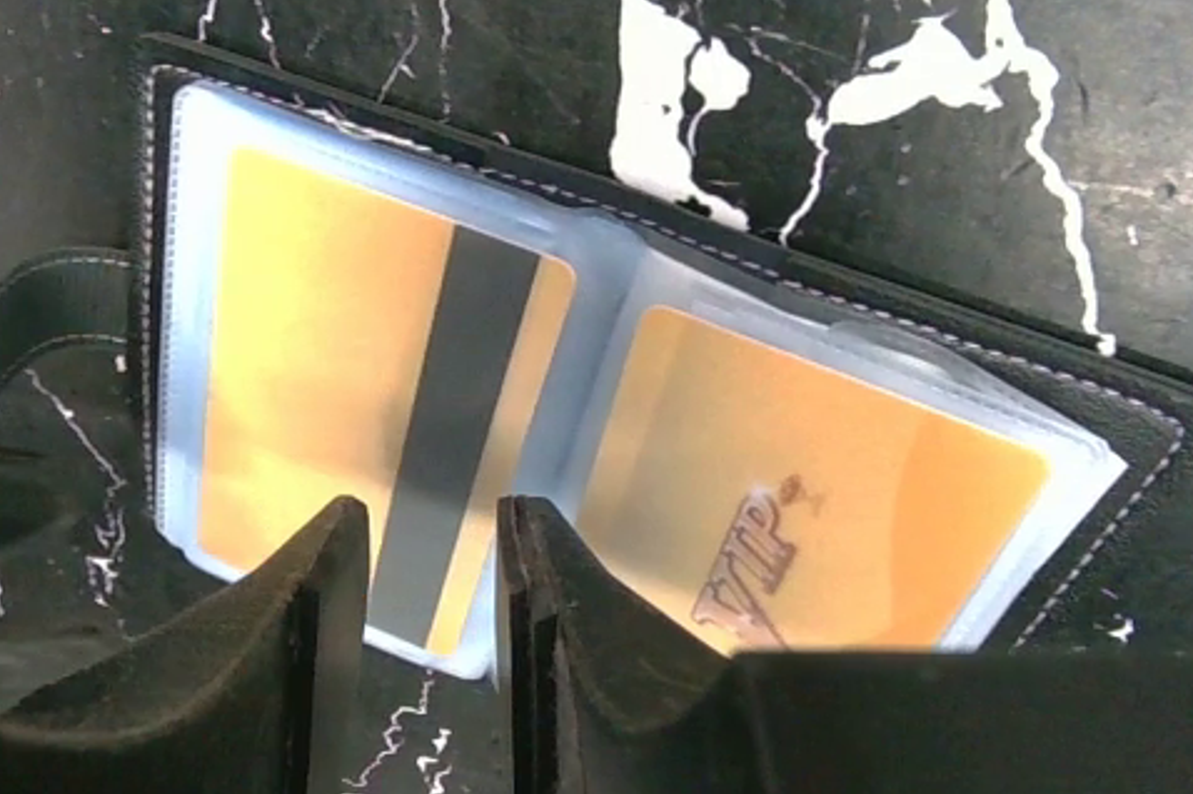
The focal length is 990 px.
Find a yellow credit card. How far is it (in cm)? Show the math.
Pixel: (772, 495)
Edge pixels: (601, 443), (977, 585)
Size in the image = √((977 - 601)² + (585 - 443)²) = 402 px
Actual size ≈ 5.5 cm
Distance = focal length · actual size / size in the image = 990 · 5.5 / 402 = 13.5 cm
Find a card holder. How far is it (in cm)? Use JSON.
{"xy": [428, 225], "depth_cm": 13.8}
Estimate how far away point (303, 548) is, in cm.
11.8
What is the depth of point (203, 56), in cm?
14.6
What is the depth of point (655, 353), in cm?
13.5
